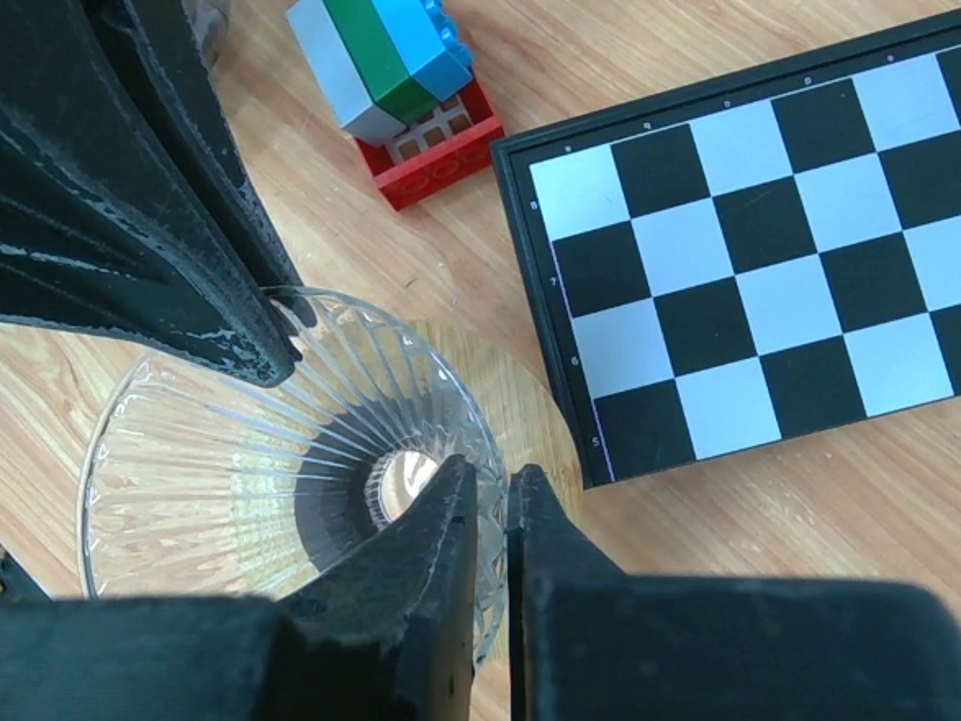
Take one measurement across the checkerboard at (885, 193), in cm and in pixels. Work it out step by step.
True size: about 15.2 cm
Edges: (848, 45), (937, 399)
Size in the image = sqrt((937 - 848)^2 + (399 - 45)^2) = 365 px
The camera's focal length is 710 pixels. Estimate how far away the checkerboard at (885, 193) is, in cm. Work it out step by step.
Distance from the camera = focal length * true size / size in the image = 710 * 15.2 / 365 = 29.6 cm
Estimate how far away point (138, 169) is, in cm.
9.8
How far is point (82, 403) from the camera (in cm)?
35.9
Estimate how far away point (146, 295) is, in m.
0.118
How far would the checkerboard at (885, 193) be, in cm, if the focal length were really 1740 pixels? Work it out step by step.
Distance from the camera = focal length * true size / size in the image = 1740 * 15.2 / 365 = 72.5 cm
